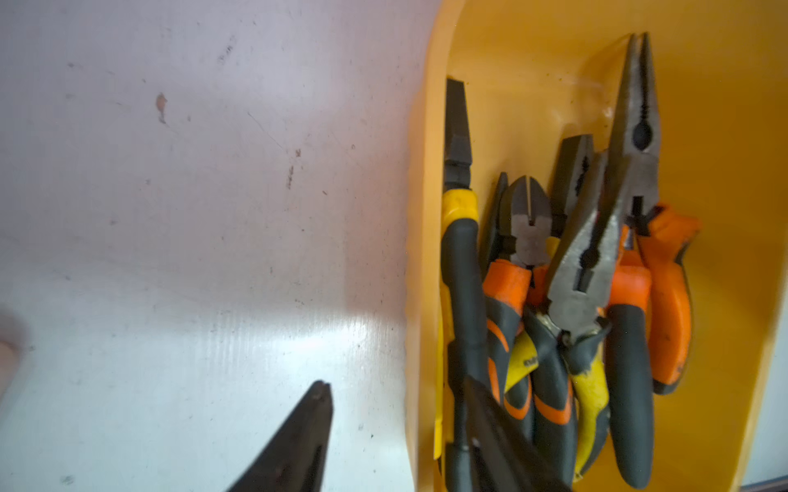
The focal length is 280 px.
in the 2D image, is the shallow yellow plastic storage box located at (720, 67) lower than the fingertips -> no
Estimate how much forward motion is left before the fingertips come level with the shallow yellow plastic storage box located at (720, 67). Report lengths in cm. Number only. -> 7.8
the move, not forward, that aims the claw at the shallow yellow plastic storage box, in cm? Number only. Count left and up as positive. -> [-14.4, 9.8]
